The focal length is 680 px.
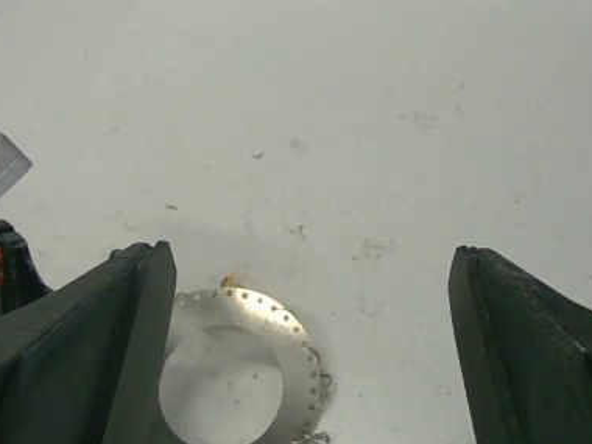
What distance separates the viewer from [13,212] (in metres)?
0.659

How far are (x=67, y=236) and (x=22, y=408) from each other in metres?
0.580

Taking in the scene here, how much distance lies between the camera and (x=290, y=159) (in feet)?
2.067

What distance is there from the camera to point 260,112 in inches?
26.25

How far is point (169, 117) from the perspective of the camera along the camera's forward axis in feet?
2.253

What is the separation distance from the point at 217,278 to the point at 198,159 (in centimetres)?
13.3

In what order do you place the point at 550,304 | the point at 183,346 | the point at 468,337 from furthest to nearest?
the point at 183,346, the point at 468,337, the point at 550,304

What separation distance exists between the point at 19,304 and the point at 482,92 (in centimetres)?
44.2

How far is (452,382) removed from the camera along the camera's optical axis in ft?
1.619

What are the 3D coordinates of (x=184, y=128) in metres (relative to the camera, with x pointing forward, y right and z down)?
(0.674, -0.110, -0.094)

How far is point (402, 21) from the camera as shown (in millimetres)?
698

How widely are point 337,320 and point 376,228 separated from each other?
0.287 feet

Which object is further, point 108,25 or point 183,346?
point 108,25

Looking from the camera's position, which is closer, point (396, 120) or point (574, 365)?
point (574, 365)

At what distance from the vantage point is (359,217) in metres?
0.582

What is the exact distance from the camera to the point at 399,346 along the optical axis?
51.5 cm

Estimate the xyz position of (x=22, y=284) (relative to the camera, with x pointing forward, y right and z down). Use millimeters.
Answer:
(383, -151, 34)
